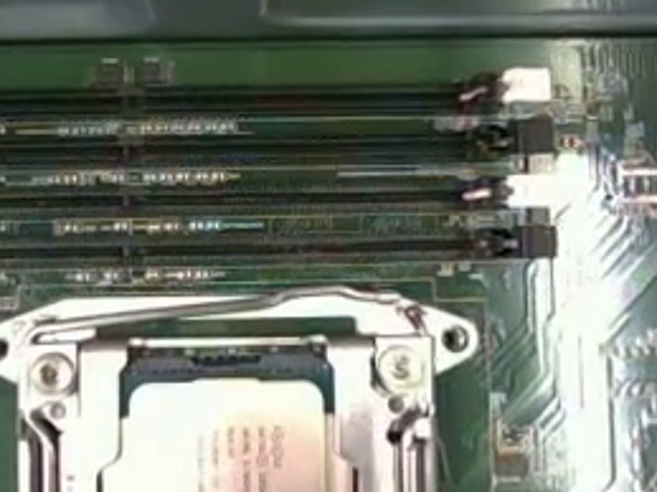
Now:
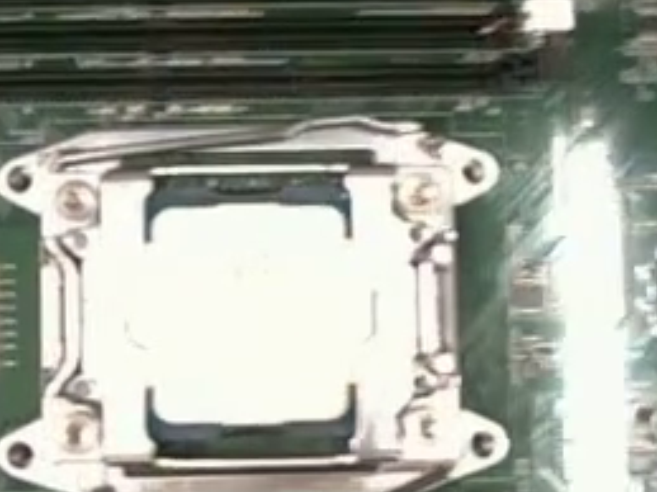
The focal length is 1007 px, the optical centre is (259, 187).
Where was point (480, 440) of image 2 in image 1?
out of view
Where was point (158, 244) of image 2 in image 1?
[135, 418]
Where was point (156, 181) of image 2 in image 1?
[133, 351]
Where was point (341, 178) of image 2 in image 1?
[321, 349]
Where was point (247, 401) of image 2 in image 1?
out of view
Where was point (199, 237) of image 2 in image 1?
[176, 410]
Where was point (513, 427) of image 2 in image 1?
out of view
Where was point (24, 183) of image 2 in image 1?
out of view
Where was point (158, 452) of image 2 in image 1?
out of view
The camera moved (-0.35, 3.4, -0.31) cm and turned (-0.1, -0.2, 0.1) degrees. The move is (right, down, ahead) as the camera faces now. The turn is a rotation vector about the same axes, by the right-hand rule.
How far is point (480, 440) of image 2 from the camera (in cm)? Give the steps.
In image 1: out of view, so can't triangulate
Depth by eye ≈ 20.5 cm
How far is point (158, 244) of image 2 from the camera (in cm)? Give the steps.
In image 1: (135, 418)
Lens distortion: small
Without the rotation = (135, 418) rotated by (0.1, 0.2, -0.1) degrees = (139, 416)
Disparity in y = 416 - 244 = 172 px
Pixels from centre = 416 - 187 = 229 px
Depth = (focal length × move down - pixels from centre × move ahead) / disparity = (1007 × 3.4 - 229 × (-0.31)) / 172 = (3423.8 - (-70.99)) / 172 = 3494.79 / 172 = 20.3 cm
